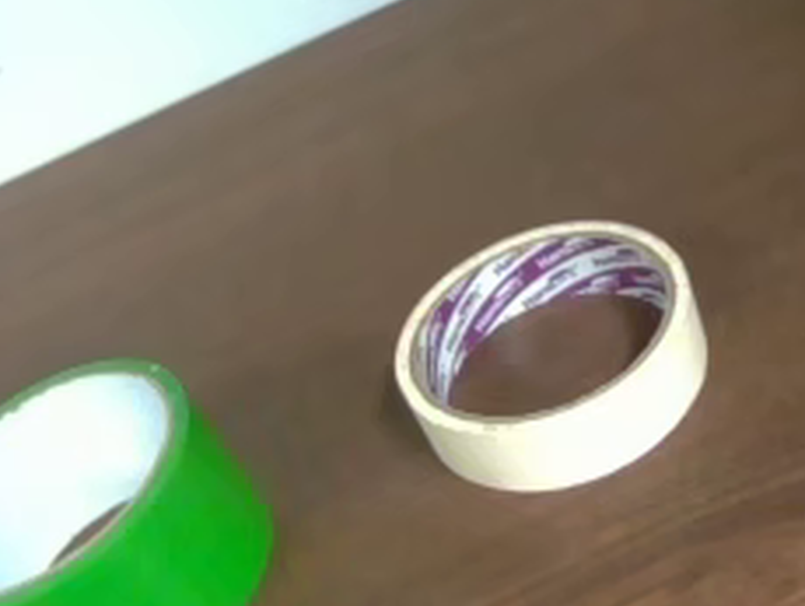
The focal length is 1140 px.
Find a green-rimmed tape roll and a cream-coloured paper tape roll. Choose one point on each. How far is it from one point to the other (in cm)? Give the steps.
Green-rimmed tape roll: pixel (110, 579), depth ~ 28.4 cm
Cream-coloured paper tape roll: pixel (554, 450), depth ~ 31.1 cm
Gap across the image ~ 11.5 cm
Depth gap = 31.1 - 28.4 = 2.7 cm
Straight-line distance = sqrt(gap across the image**2 + depth gap**2) = sqrt(11.5**2 + 2.7**2) = 11.8 cm
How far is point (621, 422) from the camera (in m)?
0.31
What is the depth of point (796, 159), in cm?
40.0
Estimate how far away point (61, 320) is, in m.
0.47
